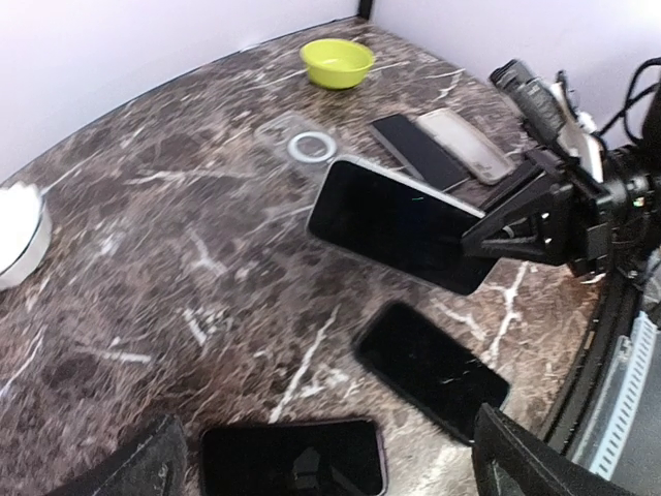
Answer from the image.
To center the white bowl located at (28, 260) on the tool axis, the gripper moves 32.3 cm to the left and 4.3 cm down.
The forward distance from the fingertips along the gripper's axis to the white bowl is 19.8 cm.
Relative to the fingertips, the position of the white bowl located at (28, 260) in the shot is higher.
